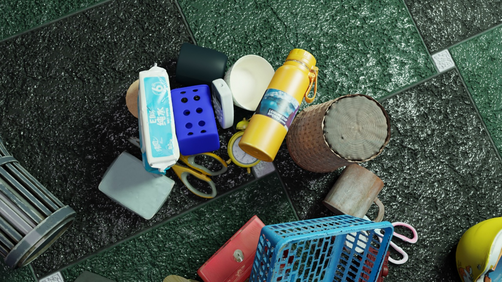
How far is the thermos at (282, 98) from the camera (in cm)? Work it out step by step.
Opposite edges: (311, 54), (256, 158)
Actual span across the view: about 23.7 cm
Apparent span = sqrt((311 - 256)^2 + (158 - 54)^2) = 118 px
Focal length: about 360 px
Distance = focal length * actual span / apparent span = 360 * 23.7 / 118 = 72.3 cm
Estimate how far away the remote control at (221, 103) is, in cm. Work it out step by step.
Opposite edges: (219, 78), (226, 128)
Actual span across the view: about 10.5 cm
Apparent span = sqrt((226 - 219)^2 + (128 - 78)^2) = 50 px
Distance = focal length * actual span / apparent span = 360 * 10.5 / 50 = 75.6 cm
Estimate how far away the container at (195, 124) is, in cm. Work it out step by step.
Opposite edges: (188, 86), (200, 153)
Actual span across the view: about 13.8 cm
Apparent span = sqrt((200 - 188)^2 + (153 - 86)^2) = 68 px
Distance = focal length * actual span / apparent span = 360 * 13.8 / 68 = 73.1 cm
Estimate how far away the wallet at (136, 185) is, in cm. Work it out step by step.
Opposite edges: (108, 168), (164, 203)
Actual span across the view: about 13.7 cm
Apparent span = sqrt((164 - 108)^2 + (203 - 168)^2) = 66 px
Distance = focal length * actual span / apparent span = 360 * 13.7 / 66 = 74.7 cm
